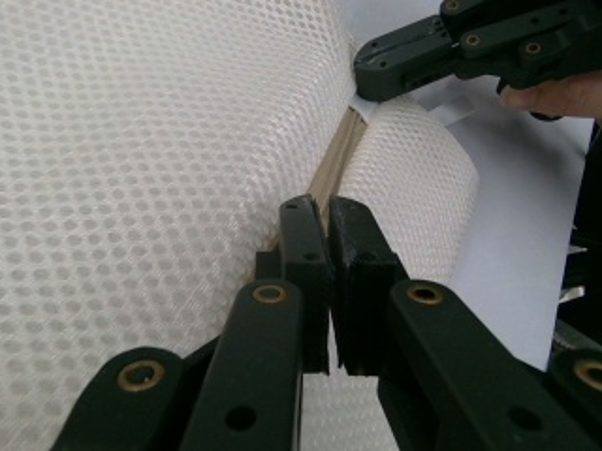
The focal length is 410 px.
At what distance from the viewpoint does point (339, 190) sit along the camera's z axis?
0.171 meters

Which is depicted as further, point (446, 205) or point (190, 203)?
point (446, 205)

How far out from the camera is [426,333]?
6.4cm

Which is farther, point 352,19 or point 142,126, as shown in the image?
point 352,19

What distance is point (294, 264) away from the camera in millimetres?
83

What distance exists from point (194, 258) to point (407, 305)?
7.5 centimetres

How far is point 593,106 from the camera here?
19.3cm

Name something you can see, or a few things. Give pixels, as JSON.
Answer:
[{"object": "closed tan band", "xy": [333, 164]}]

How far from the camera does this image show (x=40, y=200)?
0.113 meters

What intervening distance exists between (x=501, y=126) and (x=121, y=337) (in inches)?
9.81

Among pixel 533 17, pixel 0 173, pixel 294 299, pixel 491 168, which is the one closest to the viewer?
pixel 294 299

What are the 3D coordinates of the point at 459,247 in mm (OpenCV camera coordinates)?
(76, 10, 199)

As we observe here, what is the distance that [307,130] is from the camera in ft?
0.534

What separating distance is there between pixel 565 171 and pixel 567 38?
15.7cm

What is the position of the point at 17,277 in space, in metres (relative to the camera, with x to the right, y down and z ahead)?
(-0.076, 0.014, 0.105)

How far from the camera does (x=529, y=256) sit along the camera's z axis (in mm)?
238

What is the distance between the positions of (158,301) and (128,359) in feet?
0.198

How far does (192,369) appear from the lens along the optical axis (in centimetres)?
6.5
